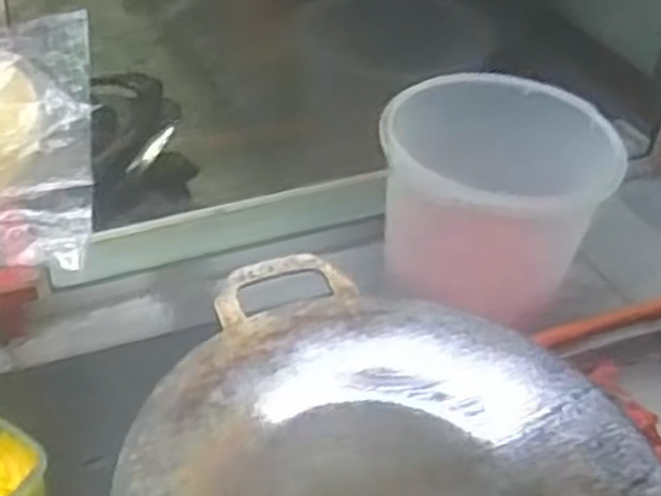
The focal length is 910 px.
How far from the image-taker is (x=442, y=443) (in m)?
0.62

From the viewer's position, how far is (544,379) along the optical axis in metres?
0.64

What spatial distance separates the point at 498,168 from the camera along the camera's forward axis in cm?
95.6

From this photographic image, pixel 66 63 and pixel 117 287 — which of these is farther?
pixel 117 287

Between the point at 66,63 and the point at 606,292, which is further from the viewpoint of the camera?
the point at 606,292

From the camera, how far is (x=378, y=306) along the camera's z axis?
0.68 meters

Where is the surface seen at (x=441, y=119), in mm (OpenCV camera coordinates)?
(117, -138, 995)

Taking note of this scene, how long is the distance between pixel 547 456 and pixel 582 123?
14.94 inches

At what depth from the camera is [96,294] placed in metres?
0.90

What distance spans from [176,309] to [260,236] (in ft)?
0.40

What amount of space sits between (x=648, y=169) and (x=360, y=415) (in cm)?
66.7

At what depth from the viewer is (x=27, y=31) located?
0.68 meters

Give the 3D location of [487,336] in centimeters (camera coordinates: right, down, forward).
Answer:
(10.9, 6.2, 66.5)

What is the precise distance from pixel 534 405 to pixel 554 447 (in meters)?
0.03

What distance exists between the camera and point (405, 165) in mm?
821

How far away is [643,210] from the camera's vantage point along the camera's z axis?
1.13 meters

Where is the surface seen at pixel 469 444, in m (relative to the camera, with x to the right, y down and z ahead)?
(0.089, 0.128, 0.616)

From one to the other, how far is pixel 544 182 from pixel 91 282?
459mm

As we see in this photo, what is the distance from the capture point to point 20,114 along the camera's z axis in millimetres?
565

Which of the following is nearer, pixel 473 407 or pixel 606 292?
pixel 473 407

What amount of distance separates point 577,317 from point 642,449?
0.37 m
